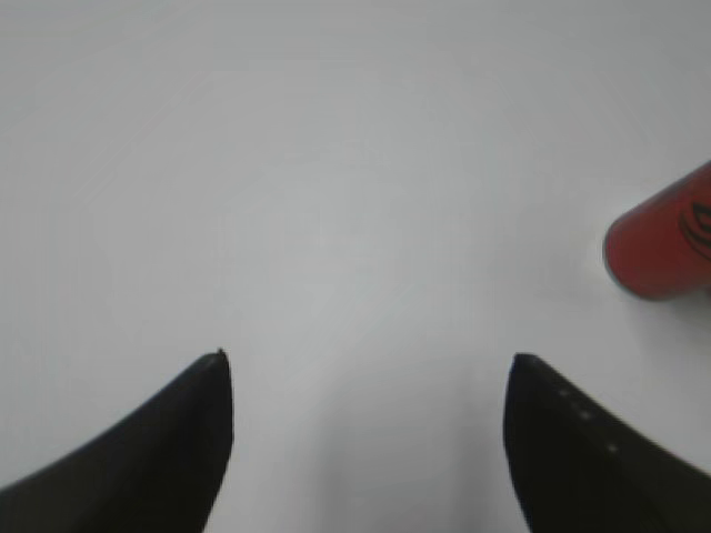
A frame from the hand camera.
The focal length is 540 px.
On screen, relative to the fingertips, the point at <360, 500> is lower.
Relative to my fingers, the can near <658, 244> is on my right.
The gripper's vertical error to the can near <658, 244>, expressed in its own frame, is 2.2 cm down.
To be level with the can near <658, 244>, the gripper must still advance 15.1 cm.
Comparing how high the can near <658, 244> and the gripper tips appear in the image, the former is higher.
